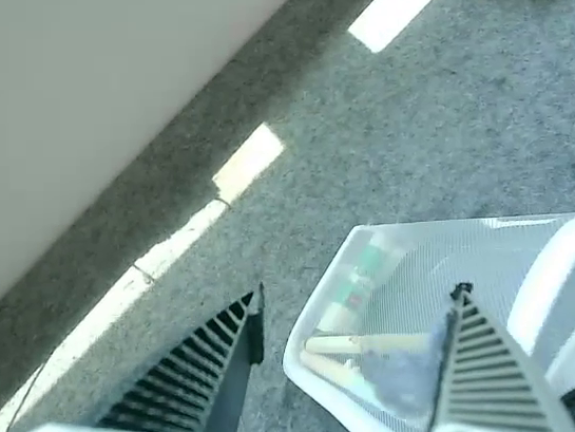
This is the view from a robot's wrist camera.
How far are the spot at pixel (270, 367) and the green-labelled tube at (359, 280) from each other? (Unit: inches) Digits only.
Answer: 3.7
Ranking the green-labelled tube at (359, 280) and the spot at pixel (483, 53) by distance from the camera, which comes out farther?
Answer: spot at pixel (483, 53)
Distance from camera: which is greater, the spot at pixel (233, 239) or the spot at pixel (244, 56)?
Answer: spot at pixel (244, 56)
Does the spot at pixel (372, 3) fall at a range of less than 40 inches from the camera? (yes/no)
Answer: Yes
